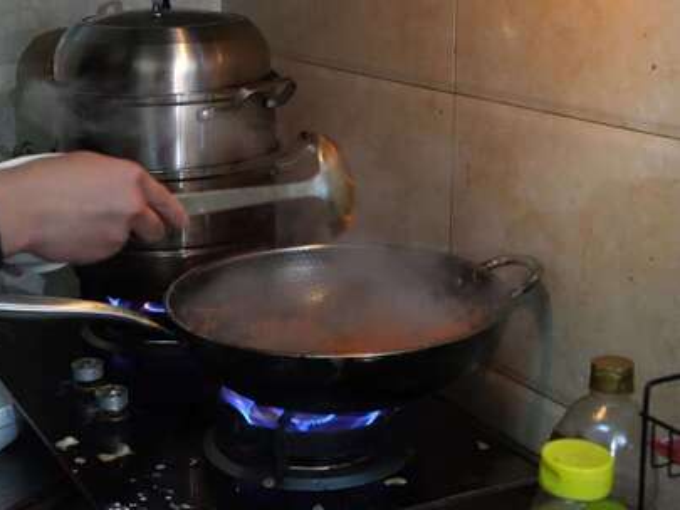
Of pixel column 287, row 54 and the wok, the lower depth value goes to the wok.
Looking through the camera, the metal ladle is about 1.74 meters away.
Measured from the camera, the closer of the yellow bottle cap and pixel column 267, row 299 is the yellow bottle cap.
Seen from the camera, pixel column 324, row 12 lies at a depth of 1.92 meters.
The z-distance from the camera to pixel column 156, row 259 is 1.81 meters.
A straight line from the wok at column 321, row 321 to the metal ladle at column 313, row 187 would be 0.14 meters long.
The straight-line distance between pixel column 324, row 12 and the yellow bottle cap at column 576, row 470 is 0.76 meters.
